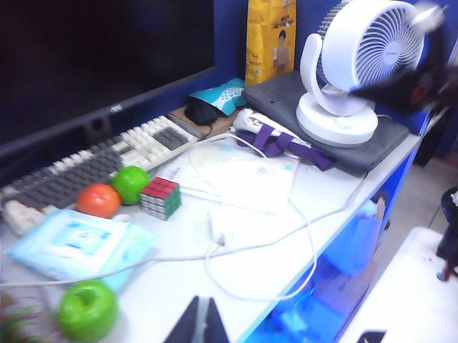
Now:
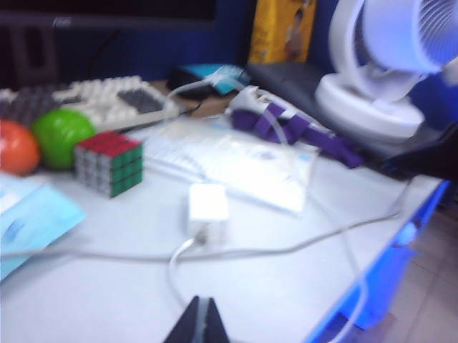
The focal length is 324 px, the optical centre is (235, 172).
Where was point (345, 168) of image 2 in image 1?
[319, 170]
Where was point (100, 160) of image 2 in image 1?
[157, 201]
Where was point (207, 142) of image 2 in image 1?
[219, 165]
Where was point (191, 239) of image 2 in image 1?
[215, 244]
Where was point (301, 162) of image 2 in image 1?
[286, 171]
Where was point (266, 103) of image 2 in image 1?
[259, 125]
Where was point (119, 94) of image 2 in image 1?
[154, 137]
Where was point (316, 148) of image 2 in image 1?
[298, 157]
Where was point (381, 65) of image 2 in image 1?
[342, 88]
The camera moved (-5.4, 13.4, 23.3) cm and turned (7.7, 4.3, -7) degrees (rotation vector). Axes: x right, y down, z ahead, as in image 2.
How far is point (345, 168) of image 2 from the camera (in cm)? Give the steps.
In image 1: (319, 170)
Lens distortion: small
Without the rotation = (319, 170) rotated by (-7.7, -4.3, 7) degrees = (291, 222)
Parallax in x = 291 − 345 = -54 px
Pixels from centre = 291 − 235 = 56 px
Depth = (focal length × move right − pixels from centre × move ahead) / parallax = (324 × (-5.4) − 56 × 23.3) / (-54) = (-1749.6 − 1304.8) / (-54) = -3054.4 / (-54) = 56.6 cm
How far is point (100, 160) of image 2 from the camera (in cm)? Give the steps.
In image 1: (157, 201)
Lens distortion: small
Without the rotation = (157, 201) rotated by (-7.7, -4.3, 7) degrees = (123, 235)
Parallax in y = 235 − 160 = 75 px
Pixels from centre = 235 − 172 = 63 px
Depth = (focal length × move down − pixels from centre × move ahead) / parallax = (324 × 13.4 − 63 × 23.3) / 75 = (4341.6 − 1467.9) / 75 = 2873.7 / 75 = 38.3 cm
